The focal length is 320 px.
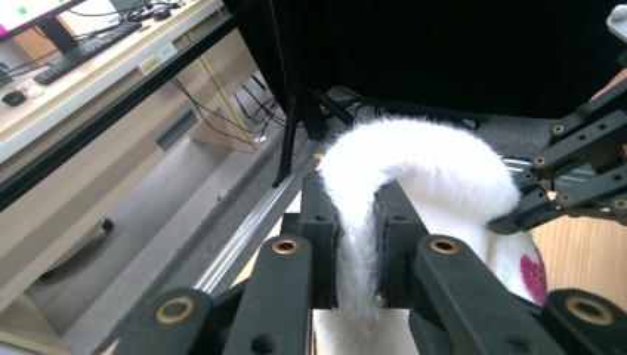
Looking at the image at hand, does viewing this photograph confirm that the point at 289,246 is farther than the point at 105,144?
No

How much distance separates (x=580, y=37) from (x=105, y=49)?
63.63 inches

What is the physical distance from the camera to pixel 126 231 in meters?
1.588

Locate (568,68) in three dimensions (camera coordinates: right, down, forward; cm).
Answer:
(82.7, -34.9, 102.4)

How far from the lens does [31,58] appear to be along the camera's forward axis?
4.524ft

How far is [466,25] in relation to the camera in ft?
3.538

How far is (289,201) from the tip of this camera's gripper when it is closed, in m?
1.292

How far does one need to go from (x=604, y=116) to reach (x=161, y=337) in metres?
0.243

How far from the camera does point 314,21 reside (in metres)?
1.405

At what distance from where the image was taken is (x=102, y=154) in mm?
1165

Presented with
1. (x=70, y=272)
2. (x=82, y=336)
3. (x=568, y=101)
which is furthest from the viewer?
(x=70, y=272)

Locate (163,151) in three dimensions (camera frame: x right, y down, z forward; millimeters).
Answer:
(-625, -106, 1338)

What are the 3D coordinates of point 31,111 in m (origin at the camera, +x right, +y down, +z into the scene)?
(-0.864, -0.201, 0.977)

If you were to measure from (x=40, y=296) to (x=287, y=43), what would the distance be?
62.73 inches

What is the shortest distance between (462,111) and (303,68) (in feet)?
2.295

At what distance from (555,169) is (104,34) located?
1.653 m

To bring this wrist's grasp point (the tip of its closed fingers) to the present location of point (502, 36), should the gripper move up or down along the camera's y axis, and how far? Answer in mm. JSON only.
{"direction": "up", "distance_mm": 470}

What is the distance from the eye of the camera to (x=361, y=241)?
0.088 m

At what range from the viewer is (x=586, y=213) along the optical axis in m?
0.176

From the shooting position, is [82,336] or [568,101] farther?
[82,336]

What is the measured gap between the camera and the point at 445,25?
111.6 cm

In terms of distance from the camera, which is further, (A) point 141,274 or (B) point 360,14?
(A) point 141,274

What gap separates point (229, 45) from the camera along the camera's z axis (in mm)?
1511

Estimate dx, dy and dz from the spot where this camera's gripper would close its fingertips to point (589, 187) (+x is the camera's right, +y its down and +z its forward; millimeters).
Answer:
(140, -1, 61)

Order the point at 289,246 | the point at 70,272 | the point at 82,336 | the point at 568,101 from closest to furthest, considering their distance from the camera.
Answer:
the point at 289,246, the point at 568,101, the point at 82,336, the point at 70,272

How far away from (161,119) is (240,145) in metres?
0.474

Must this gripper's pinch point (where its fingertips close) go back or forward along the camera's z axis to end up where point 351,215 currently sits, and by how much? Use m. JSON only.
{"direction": "back", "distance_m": 0.021}
